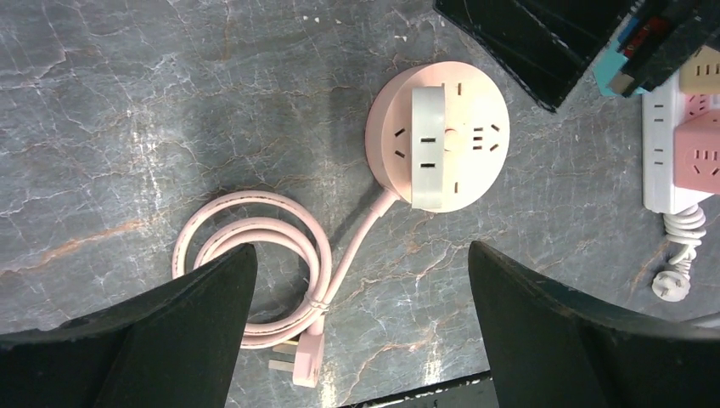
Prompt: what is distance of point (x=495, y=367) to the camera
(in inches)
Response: Approximately 4.7 in.

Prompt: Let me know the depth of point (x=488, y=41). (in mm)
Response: Approximately 162 mm.

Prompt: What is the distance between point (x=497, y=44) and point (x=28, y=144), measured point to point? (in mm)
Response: Approximately 239 mm.

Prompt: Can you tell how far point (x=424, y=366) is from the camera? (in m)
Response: Approximately 0.324 m.

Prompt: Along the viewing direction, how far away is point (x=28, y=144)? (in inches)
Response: Approximately 7.5 in.

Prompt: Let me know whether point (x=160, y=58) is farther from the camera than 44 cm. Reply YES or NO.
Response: NO.

